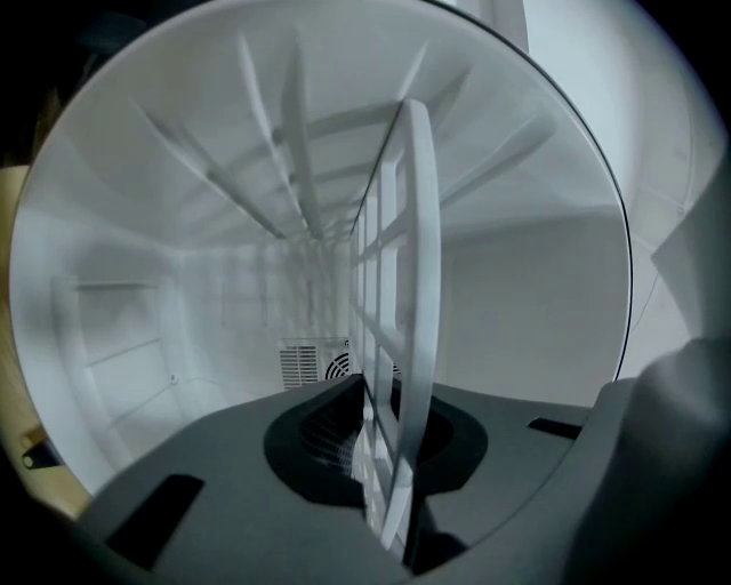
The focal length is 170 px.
- nearer to lens (the surface at [450, 327] / the surface at [321, 233]): The surface at [321, 233].
- est. distance the surface at [388, 262] to the surface at [509, 341]: 0.147 m.
- proximity winner the surface at [388, 262] vs the surface at [509, 341]: The surface at [388, 262].
- distance between the surface at [450, 327] and the surface at [311, 361]: 0.186 m.
- the surface at [221, 281] depth: 0.175 m.
- the surface at [229, 335] → the surface at [321, 233] length: 0.173 m.
- the surface at [229, 335] z distance from camera: 0.181 m.
- camera-to-surface at [311, 361] distance: 0.204 m.
